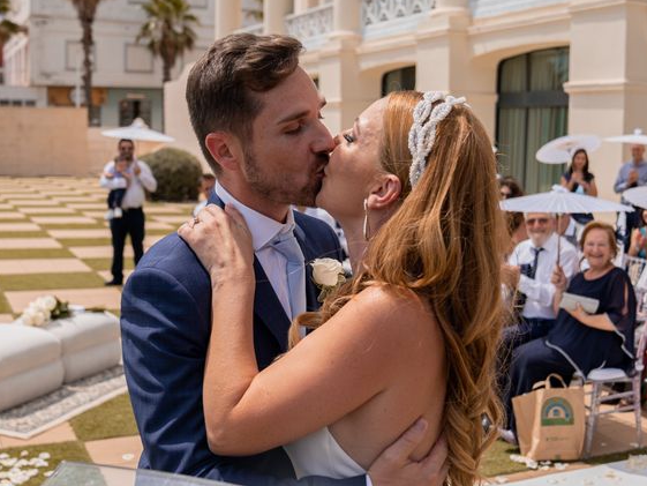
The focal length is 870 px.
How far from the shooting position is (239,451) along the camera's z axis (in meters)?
1.92

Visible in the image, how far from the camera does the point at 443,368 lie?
80.2 inches

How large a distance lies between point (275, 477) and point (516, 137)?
1789 centimetres

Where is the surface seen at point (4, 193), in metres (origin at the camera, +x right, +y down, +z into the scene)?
(-10.88, -1.69, 29.76)

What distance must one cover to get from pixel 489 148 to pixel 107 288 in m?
11.2

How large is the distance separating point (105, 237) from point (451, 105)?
17.2 meters

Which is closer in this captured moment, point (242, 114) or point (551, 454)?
point (242, 114)

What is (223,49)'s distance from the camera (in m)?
2.17

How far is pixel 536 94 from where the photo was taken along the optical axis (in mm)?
18271

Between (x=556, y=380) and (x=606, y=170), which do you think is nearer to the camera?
(x=556, y=380)

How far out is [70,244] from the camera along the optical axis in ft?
56.5

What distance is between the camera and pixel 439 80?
746 inches

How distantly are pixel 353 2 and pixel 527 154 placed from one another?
7.02m

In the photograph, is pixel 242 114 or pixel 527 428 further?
pixel 527 428

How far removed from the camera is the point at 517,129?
19.1 meters

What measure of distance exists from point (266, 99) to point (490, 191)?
0.61 m

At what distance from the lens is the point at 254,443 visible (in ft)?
6.25

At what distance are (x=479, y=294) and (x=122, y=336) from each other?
874mm

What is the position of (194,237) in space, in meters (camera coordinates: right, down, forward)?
(-0.32, -0.01, 2.17)

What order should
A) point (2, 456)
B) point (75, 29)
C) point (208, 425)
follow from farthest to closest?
point (75, 29)
point (2, 456)
point (208, 425)

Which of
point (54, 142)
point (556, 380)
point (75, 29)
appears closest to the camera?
point (556, 380)

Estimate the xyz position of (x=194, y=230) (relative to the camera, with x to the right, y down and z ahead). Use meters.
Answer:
(-0.33, -0.03, 2.20)

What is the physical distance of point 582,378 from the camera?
667cm
